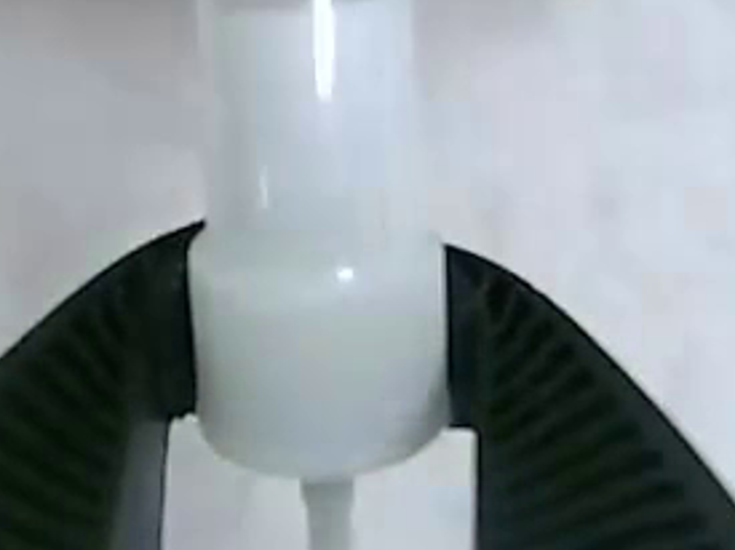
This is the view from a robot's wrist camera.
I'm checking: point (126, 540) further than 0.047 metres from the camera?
yes
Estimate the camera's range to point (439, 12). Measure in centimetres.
Around 18.8 centimetres.
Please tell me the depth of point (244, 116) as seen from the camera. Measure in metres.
Estimated at 0.116 metres.
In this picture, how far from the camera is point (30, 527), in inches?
3.7 inches.
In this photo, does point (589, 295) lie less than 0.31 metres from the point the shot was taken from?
yes
